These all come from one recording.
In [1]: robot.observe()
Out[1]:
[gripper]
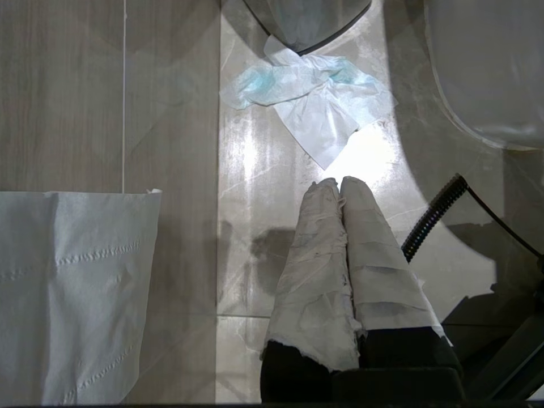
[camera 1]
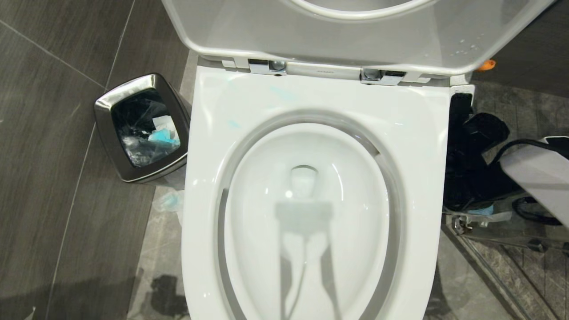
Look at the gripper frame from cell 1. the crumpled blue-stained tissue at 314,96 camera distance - 591 millimeters
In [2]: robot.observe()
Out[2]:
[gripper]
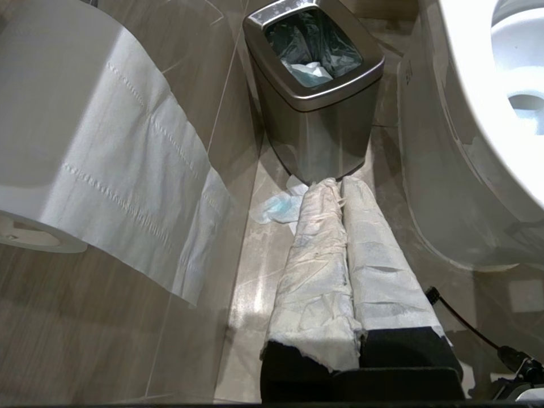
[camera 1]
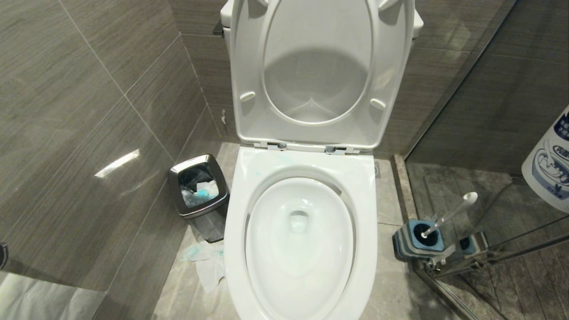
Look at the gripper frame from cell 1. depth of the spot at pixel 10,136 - 226 millimeters
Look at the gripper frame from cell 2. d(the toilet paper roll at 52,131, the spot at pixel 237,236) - 596 millimeters
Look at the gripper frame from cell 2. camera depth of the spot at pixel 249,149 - 782 millimeters
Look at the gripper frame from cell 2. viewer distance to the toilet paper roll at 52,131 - 155 millimeters
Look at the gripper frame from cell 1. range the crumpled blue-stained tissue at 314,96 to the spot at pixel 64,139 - 407 millimeters
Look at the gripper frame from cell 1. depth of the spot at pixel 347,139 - 589 millimeters
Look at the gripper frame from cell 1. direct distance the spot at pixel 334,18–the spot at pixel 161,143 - 304 millimeters
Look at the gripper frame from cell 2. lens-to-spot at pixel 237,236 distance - 743 millimeters
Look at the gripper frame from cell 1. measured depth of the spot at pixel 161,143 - 418 millimeters
